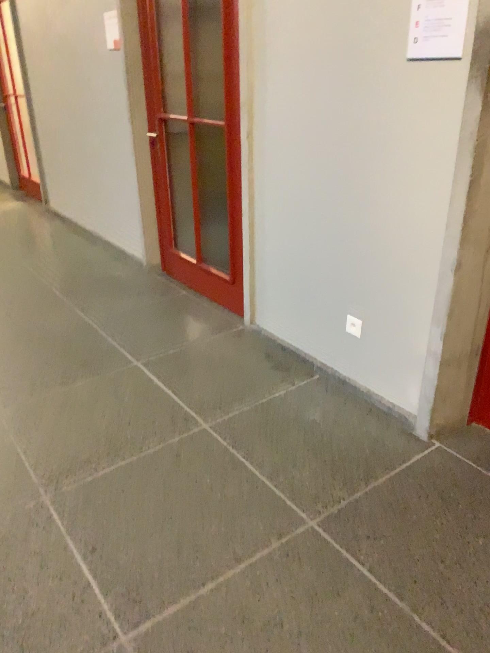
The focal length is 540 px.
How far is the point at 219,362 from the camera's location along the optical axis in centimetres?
283

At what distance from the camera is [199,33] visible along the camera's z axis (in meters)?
4.36

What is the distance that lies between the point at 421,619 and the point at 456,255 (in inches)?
45.6

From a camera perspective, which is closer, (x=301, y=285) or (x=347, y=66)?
(x=347, y=66)

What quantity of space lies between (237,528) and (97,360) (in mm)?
1387

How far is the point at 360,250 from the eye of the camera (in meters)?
2.27

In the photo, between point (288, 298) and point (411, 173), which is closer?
point (411, 173)

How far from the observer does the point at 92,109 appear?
421cm

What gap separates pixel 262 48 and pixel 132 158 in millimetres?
1599

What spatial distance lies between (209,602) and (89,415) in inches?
43.4

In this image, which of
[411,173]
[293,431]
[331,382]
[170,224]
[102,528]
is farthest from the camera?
[170,224]

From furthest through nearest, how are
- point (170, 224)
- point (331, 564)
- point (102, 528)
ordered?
point (170, 224), point (102, 528), point (331, 564)

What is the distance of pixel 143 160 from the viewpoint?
3.67 m

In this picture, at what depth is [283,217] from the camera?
2.62 meters

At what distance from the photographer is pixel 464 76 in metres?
1.69

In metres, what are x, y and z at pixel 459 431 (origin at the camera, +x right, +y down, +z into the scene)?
(0.89, 0.46, 2.24)

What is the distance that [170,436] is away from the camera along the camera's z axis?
2287mm

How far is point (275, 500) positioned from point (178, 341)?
1.31 meters

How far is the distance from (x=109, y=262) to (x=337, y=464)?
2802mm

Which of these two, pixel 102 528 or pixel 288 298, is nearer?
pixel 102 528

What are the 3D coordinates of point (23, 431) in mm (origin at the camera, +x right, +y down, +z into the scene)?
(-950, 481, 2324)

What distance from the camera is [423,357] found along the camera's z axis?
2100 mm

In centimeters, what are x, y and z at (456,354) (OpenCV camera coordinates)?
(81, 13, 205)
